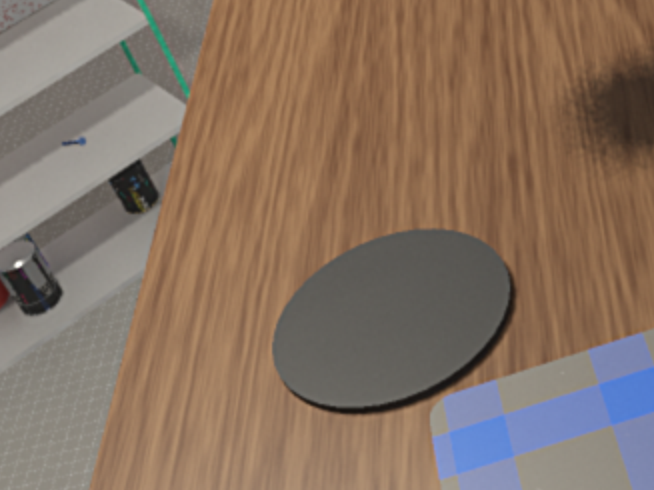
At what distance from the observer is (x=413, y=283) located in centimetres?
58.3

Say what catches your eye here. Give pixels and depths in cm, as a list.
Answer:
- coaster (393,321): 56.9 cm

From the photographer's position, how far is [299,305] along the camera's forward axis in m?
0.60

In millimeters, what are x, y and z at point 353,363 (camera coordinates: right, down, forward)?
(11, 47, 559)

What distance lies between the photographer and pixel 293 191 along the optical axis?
675mm

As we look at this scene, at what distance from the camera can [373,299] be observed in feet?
1.92

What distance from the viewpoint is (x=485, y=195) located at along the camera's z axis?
0.62 metres

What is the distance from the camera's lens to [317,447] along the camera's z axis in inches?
21.11

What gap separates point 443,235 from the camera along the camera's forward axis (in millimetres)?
600

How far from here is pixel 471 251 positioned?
585 mm

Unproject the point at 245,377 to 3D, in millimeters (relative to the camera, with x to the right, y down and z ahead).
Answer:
(-34, 55, 583)
